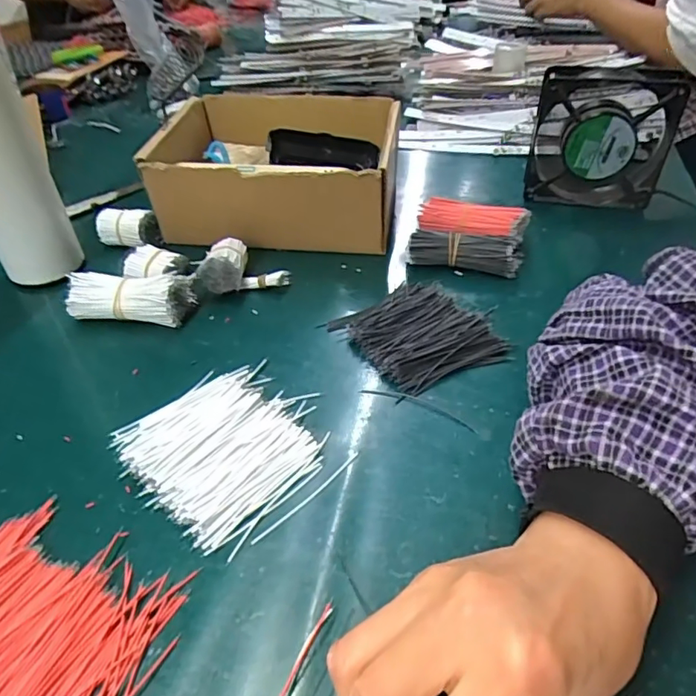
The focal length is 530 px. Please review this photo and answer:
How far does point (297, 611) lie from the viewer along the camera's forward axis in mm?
258

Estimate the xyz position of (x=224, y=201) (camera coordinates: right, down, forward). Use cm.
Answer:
(-10.6, -12.6, 46.0)

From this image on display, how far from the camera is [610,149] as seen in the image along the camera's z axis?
1.604 ft

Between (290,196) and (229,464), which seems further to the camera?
(290,196)

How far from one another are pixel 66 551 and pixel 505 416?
0.264 metres

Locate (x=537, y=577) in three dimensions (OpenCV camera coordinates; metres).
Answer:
(0.070, 0.085, 0.198)

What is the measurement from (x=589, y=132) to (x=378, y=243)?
21.5 centimetres

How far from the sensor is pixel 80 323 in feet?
1.403

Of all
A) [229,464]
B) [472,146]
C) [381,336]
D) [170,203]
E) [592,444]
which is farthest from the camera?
[472,146]

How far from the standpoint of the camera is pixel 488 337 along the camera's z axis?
389 mm

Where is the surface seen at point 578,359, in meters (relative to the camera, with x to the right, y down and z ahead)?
(0.126, 0.006, 0.292)

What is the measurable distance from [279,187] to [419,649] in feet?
1.184

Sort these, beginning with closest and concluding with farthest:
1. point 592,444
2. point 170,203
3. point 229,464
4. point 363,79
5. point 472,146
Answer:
point 592,444
point 229,464
point 170,203
point 472,146
point 363,79

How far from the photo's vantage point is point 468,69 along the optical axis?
821 mm

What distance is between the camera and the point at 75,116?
74.4 cm

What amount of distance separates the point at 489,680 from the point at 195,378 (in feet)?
0.899

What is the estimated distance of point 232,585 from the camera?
268 millimetres

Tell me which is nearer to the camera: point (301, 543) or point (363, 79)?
point (301, 543)

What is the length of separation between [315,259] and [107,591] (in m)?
0.314

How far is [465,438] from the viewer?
33.1 cm

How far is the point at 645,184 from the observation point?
50.8 centimetres

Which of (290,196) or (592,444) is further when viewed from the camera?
(290,196)

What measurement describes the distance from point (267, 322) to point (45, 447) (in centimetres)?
17.5
